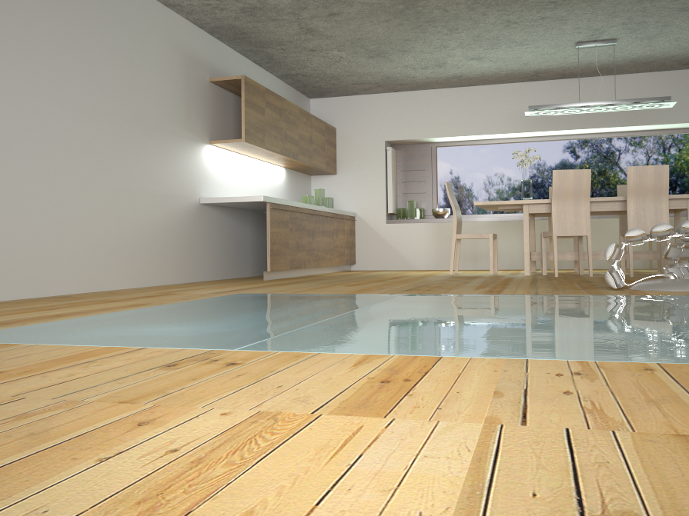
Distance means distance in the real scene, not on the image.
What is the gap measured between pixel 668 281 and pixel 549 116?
4.88m

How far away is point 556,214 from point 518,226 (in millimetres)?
2372

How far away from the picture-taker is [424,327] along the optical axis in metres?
2.41

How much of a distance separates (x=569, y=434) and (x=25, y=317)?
263 cm

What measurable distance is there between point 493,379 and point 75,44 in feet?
14.2

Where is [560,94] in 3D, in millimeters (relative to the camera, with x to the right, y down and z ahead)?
(2778, -2102, 8695)

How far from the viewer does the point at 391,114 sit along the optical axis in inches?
367

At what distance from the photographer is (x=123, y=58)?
17.4ft

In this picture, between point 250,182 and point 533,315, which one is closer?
point 533,315

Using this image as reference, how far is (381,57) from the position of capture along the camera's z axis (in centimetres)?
758

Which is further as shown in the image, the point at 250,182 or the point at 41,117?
the point at 250,182

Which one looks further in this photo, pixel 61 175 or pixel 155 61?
pixel 155 61

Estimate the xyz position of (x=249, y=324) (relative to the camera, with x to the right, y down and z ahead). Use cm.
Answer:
(-36, 25, 262)

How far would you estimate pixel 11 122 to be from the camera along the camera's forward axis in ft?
13.7

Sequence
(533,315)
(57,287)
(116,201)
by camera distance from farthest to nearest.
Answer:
(116,201) → (57,287) → (533,315)

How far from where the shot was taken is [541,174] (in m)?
9.19

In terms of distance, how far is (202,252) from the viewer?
6.55 m

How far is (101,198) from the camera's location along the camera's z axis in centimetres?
504

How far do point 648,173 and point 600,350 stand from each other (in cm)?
492

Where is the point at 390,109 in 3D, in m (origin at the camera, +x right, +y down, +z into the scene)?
(0.64, -2.05, 9.32)

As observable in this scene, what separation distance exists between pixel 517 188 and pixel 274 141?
3701 millimetres

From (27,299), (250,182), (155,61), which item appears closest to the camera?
(27,299)

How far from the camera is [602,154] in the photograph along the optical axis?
8.97 m
